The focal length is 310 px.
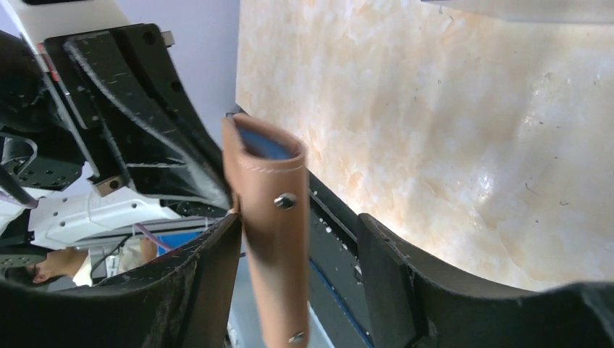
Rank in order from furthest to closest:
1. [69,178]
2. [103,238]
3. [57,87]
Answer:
[103,238]
[69,178]
[57,87]

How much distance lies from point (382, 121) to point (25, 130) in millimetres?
285

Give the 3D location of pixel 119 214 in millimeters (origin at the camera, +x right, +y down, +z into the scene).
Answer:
(-259, 52, 427)

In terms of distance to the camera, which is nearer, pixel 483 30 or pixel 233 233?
pixel 233 233

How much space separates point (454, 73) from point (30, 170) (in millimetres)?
350

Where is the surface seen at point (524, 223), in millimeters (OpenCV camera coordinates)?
(116, 25, 166)

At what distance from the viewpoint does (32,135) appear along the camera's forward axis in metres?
0.254

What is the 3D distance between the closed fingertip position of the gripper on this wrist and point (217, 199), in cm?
6.1

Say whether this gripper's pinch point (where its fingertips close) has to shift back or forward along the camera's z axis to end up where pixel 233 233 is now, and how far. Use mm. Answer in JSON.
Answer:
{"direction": "back", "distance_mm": 19}

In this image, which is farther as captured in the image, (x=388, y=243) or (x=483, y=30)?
(x=483, y=30)

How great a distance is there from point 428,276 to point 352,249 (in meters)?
0.243

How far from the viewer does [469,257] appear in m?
0.196

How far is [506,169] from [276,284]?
0.456 ft

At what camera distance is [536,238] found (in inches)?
6.33

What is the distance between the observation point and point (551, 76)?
151 millimetres

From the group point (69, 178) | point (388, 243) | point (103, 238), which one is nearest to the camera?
point (388, 243)

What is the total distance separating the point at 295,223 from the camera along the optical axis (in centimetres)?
12.5

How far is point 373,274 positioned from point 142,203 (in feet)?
1.316

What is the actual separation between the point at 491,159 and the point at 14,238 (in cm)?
55.9

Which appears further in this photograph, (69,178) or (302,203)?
(69,178)

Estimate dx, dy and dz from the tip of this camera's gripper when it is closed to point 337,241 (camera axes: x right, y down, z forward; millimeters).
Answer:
(36, 49, 188)

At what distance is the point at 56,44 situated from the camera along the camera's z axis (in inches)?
6.56

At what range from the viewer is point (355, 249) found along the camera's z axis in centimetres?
31.1

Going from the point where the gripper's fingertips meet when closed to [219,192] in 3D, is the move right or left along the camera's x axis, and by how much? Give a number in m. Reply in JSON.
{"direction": "left", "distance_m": 0.046}

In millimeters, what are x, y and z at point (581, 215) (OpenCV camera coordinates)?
(127, 18, 143)

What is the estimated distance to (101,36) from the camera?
6.89 inches

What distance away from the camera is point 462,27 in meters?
0.191
